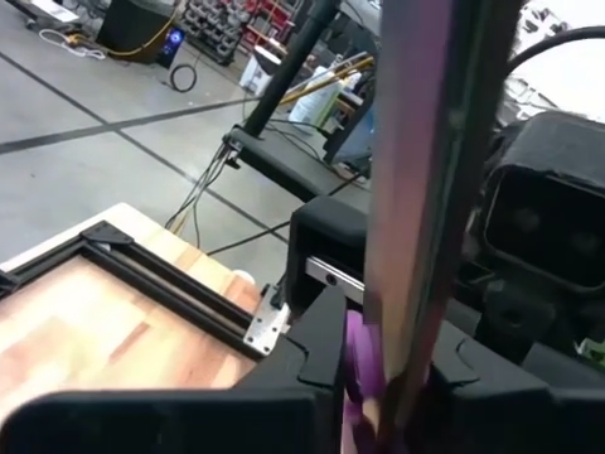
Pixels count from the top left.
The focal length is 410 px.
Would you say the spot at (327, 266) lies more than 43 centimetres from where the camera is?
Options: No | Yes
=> No
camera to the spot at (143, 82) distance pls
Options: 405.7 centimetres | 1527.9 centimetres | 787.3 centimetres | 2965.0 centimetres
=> 405.7 centimetres
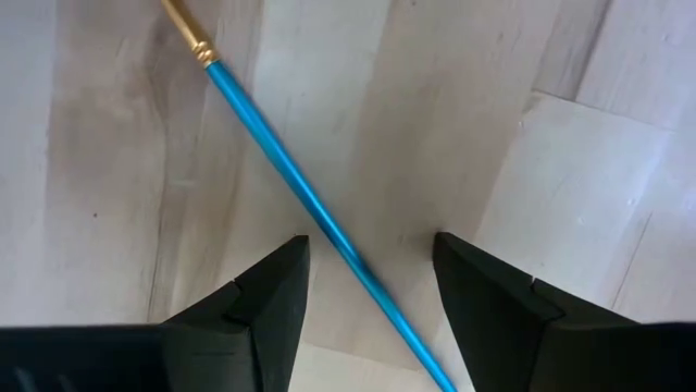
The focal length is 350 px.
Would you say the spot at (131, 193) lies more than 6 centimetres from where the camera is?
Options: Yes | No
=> Yes
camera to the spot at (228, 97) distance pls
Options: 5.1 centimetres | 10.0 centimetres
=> 10.0 centimetres
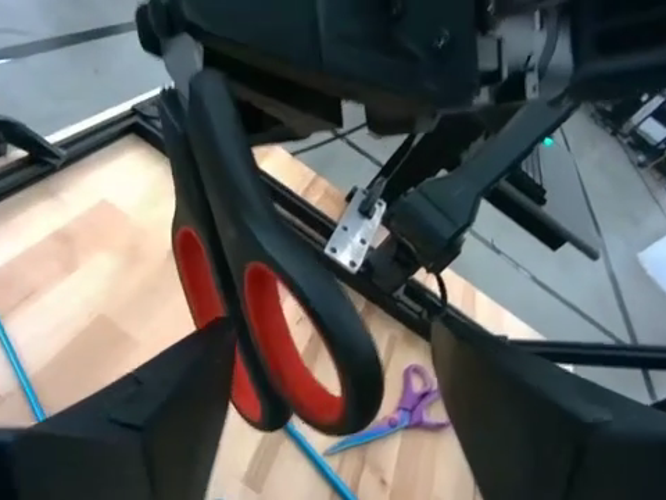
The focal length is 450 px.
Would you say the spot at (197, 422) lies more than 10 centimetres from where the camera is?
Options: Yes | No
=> No
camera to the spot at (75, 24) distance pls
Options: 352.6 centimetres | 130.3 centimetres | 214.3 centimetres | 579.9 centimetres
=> 214.3 centimetres
